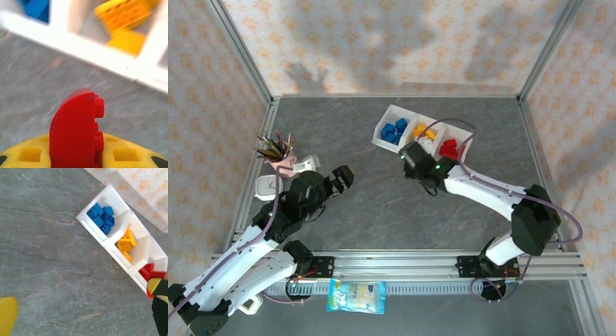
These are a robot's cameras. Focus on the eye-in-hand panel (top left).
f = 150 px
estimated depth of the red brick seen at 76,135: 6.6 cm
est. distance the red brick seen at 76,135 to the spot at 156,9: 23.8 cm
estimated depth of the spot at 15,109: 23.8 cm
